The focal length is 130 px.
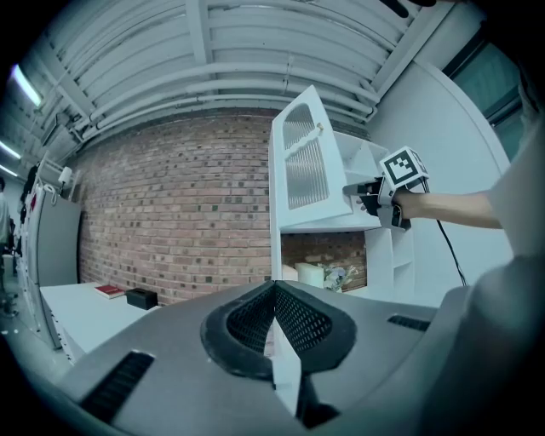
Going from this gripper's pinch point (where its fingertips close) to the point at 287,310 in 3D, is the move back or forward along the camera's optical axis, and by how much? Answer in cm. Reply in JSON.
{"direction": "back", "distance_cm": 2.2}

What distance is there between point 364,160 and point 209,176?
3.739ft

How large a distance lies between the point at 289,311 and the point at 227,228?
30.80 inches

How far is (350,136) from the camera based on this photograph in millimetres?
747

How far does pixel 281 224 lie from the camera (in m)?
0.525

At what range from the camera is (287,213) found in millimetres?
506

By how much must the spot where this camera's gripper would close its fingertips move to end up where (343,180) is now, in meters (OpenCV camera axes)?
(0.188, -0.158, 0.222)

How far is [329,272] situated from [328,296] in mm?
585

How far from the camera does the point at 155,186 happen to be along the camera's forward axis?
0.780m

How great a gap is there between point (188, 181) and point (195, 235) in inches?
15.80

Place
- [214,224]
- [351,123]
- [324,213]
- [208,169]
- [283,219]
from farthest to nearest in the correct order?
[351,123]
[208,169]
[214,224]
[283,219]
[324,213]

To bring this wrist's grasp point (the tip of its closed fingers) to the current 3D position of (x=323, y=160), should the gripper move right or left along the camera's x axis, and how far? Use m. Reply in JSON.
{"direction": "right", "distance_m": 0.153}

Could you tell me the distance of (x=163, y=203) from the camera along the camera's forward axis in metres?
0.766

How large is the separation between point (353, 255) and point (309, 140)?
88.2cm

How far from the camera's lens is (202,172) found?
0.857 meters

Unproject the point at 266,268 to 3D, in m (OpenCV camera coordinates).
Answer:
(-0.051, 0.327, 0.784)

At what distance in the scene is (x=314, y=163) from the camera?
419mm

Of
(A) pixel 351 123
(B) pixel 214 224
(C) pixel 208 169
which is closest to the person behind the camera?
(B) pixel 214 224

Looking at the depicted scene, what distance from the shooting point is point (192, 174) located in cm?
84.3

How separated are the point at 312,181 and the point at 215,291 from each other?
2.704ft

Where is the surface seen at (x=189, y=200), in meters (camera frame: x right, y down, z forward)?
(-0.590, -0.117, 0.802)

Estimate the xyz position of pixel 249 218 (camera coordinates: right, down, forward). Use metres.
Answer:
(-0.165, 0.008, 0.836)

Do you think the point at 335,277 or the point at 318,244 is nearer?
the point at 335,277

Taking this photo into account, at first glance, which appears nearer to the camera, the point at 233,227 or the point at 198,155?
the point at 233,227

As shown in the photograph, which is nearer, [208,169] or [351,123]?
[208,169]

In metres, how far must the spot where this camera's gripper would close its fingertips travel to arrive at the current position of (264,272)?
0.734

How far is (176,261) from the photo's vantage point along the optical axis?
705 mm
